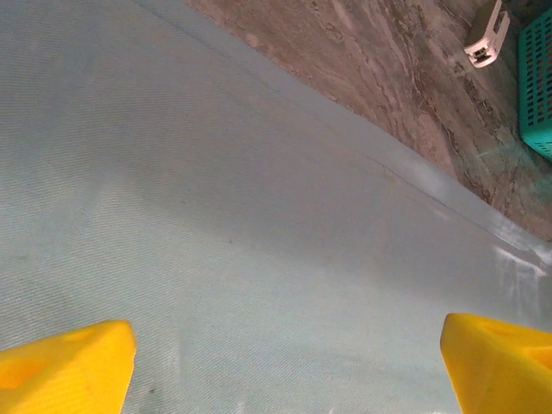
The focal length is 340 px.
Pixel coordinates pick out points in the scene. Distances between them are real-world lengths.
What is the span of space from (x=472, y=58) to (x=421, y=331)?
35.6cm

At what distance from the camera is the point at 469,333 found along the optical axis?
0.080 meters

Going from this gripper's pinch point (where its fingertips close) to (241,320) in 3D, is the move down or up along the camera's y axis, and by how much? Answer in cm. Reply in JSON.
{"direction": "down", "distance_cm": 4.0}

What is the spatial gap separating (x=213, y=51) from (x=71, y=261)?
0.165 metres

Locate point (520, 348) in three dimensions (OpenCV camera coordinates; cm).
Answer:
(4.9, 2.9, 6.8)

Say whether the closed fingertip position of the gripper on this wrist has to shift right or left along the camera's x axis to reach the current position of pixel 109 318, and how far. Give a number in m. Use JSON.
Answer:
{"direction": "left", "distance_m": 0.095}

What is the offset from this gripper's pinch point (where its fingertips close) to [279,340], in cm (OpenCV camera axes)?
(-0.2, 5.9, 14.6)

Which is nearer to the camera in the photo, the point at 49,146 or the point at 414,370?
the point at 49,146

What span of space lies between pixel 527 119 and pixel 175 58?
19.99 inches

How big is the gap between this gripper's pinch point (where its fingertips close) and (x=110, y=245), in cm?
13.6

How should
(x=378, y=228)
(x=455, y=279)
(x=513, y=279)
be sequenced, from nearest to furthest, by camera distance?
1. (x=378, y=228)
2. (x=455, y=279)
3. (x=513, y=279)

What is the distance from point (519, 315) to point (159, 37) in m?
0.513

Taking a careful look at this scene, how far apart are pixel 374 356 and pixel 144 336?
0.193m

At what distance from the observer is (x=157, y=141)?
0.689 ft

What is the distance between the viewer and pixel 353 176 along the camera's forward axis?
0.984 ft

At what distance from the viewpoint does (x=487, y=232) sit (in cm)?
41.8

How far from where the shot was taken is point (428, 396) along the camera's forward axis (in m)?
0.319

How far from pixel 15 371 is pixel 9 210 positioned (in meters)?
0.127

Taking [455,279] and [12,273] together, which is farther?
[455,279]

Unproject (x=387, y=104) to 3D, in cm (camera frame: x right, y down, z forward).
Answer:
(10.8, -10.3, 33.9)

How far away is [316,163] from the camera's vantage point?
0.278 m

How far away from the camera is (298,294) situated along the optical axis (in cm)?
25.3

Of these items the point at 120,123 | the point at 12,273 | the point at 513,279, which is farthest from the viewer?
the point at 513,279

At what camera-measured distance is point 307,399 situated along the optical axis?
246 mm

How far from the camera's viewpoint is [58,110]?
0.183 metres

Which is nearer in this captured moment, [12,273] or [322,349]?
[12,273]

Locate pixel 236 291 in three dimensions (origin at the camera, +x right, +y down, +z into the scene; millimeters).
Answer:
(-29, 56, 227)
